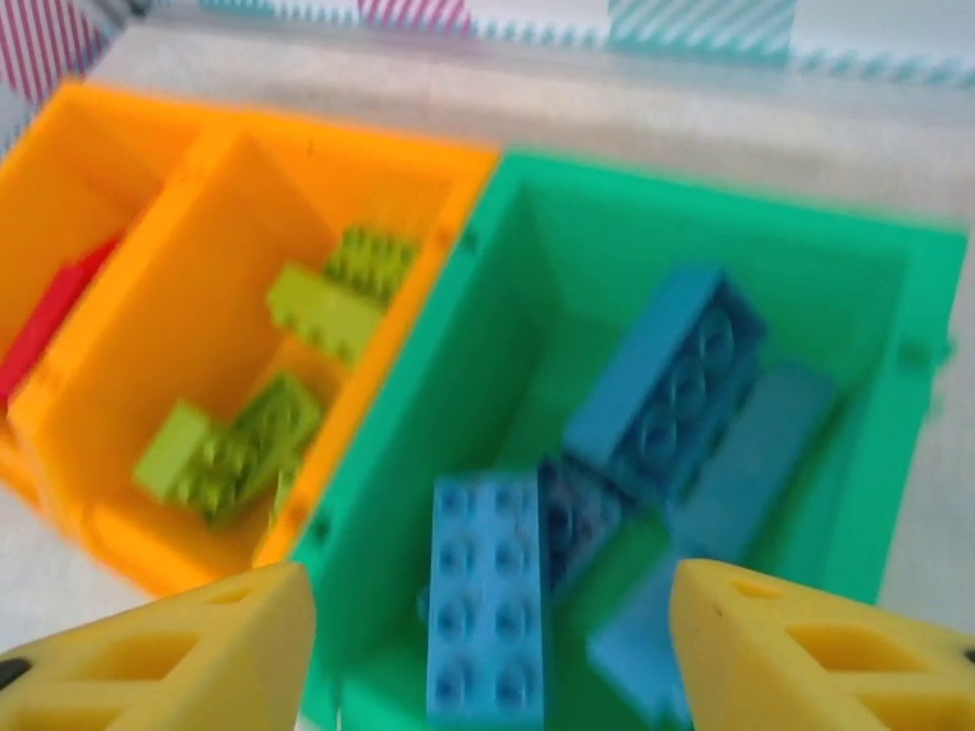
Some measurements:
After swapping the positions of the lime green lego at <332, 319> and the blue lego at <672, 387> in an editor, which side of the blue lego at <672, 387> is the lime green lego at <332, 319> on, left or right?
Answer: right
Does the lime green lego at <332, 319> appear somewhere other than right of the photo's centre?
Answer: yes
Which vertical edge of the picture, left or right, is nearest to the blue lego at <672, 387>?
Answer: right
